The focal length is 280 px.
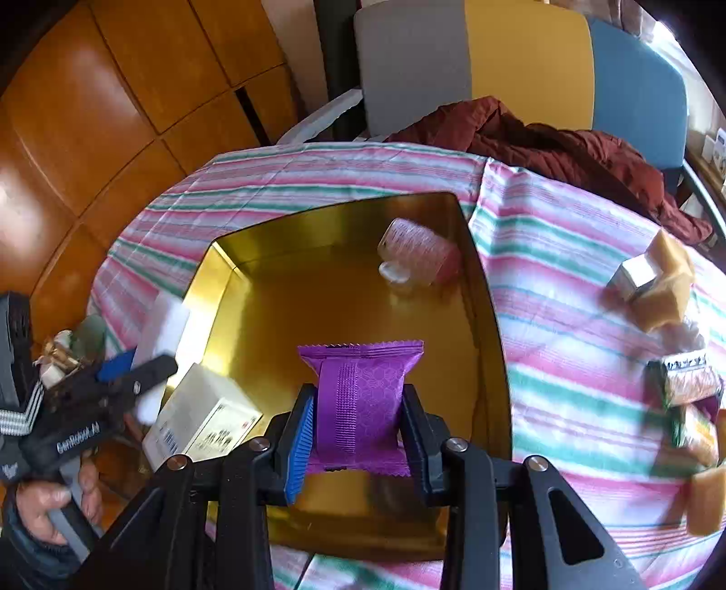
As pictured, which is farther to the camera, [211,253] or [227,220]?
[227,220]

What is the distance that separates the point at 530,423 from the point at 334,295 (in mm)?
206

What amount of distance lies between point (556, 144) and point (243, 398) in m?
0.587

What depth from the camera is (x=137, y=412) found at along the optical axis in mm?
158

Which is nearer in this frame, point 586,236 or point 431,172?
point 586,236

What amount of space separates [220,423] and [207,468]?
0.128 m

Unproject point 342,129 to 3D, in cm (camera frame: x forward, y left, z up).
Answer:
(84.7, 5.0, 68.1)

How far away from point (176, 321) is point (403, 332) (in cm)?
18.1

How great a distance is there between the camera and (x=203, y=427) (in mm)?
168

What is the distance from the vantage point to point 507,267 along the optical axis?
0.239 m

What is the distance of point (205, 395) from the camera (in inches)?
6.97

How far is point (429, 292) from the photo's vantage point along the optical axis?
9.47 inches

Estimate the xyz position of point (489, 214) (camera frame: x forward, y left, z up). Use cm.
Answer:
(28.1, -15.4, 11.9)

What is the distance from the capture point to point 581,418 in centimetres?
15.4

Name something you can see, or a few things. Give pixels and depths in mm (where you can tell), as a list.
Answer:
- small white box (637,274)
- cream carton (204,418): 168 mm
- purple foil sachet (361,390): 112 mm
- pink wrapped packet (420,252): 224 mm
- rust-red garment (545,141): 335 mm

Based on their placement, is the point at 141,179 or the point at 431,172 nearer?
the point at 431,172

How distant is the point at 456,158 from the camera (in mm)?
344

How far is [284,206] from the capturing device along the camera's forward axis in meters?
0.379
